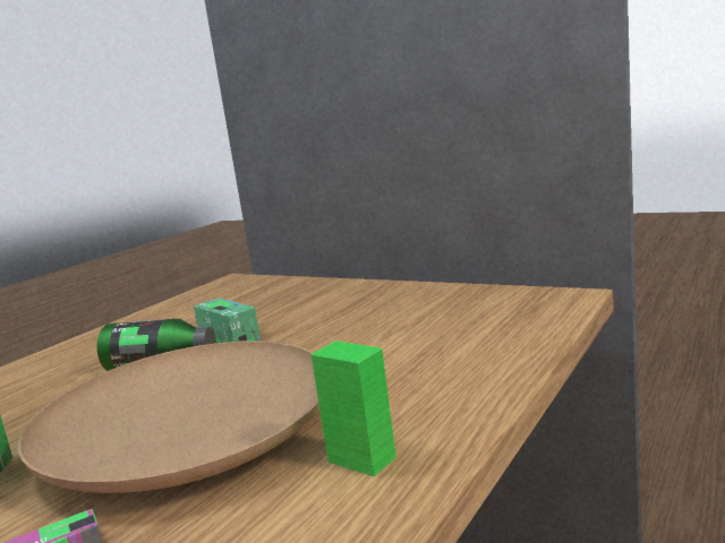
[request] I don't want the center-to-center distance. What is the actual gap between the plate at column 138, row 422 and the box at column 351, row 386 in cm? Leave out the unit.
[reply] 2
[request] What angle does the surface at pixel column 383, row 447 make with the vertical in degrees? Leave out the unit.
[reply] 0
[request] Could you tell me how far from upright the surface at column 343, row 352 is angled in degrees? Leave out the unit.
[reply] 90
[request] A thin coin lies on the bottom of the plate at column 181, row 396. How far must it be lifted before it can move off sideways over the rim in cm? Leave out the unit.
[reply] 3
